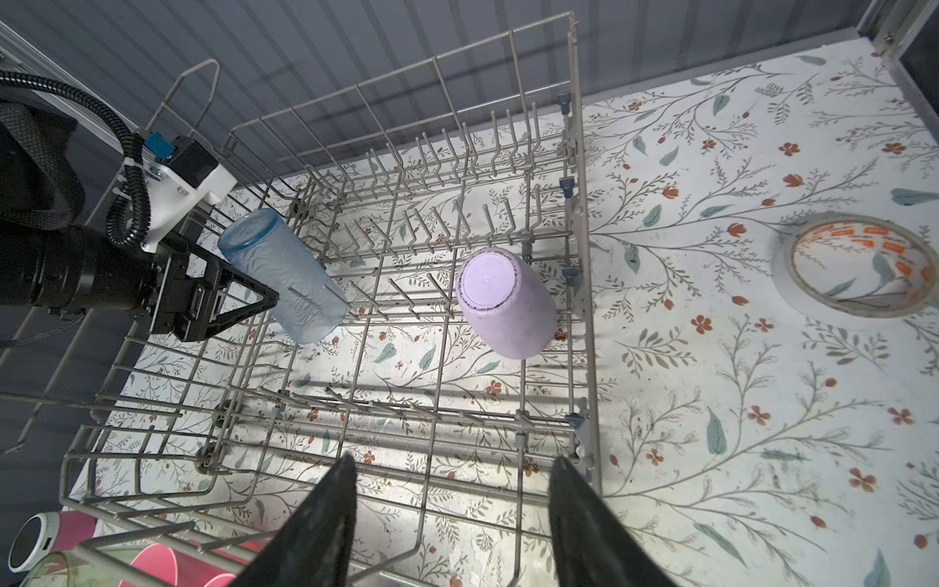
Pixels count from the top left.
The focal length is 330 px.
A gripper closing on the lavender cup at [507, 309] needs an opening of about 2.4 in.
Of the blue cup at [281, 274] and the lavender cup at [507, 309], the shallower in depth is the lavender cup.
